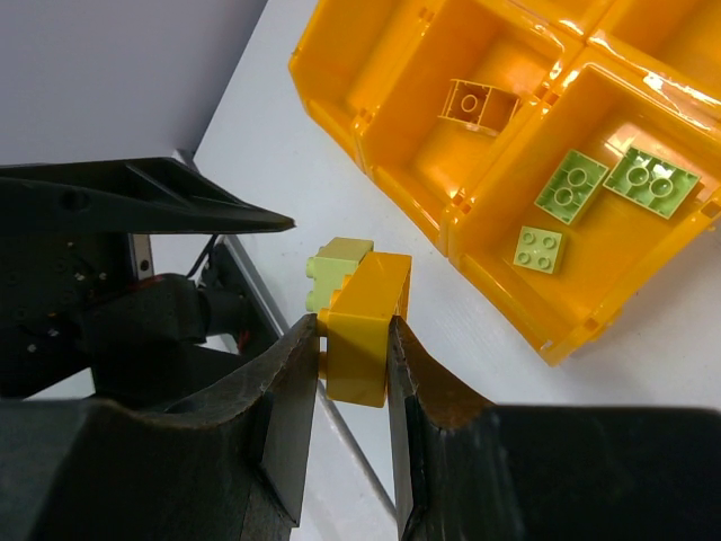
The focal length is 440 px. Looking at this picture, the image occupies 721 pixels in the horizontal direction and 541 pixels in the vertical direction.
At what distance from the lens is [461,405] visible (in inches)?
2.91

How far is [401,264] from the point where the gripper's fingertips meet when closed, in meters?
0.044

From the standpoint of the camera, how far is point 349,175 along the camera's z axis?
49.0 cm

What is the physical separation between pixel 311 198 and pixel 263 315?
0.166m

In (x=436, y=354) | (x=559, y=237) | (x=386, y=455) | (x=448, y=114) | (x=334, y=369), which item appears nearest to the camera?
(x=334, y=369)

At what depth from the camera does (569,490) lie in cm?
3.0

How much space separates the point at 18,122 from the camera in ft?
1.834

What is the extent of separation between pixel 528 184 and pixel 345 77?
0.245m

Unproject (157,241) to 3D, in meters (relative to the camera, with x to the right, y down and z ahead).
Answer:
(-0.371, -0.046, 0.769)

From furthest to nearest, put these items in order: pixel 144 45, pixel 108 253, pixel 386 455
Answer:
pixel 144 45 > pixel 386 455 > pixel 108 253

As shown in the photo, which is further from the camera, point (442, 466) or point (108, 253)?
point (108, 253)

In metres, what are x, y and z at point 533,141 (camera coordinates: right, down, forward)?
(0.107, -0.083, 0.288)

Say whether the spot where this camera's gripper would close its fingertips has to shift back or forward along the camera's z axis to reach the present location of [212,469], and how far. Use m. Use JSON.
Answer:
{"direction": "back", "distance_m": 0.096}

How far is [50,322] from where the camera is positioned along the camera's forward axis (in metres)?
0.196

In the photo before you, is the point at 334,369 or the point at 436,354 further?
the point at 436,354

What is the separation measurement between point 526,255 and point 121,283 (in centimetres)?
27.7

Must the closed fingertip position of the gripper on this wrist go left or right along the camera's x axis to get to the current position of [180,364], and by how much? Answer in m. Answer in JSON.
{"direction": "left", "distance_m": 0.093}

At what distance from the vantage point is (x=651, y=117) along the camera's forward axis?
273 mm

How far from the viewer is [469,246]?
1.144 feet

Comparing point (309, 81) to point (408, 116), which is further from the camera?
point (309, 81)

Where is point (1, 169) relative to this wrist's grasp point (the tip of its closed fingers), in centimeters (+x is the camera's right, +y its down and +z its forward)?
(-12.8, -5.4, 0.9)

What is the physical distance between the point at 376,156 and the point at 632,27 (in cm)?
20.9

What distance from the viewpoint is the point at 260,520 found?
76 millimetres

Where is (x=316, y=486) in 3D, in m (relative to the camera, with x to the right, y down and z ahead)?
(-0.065, 0.265, 0.534)

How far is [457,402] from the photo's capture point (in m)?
0.075

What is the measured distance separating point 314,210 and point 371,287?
1.248 feet

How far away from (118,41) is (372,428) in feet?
1.854
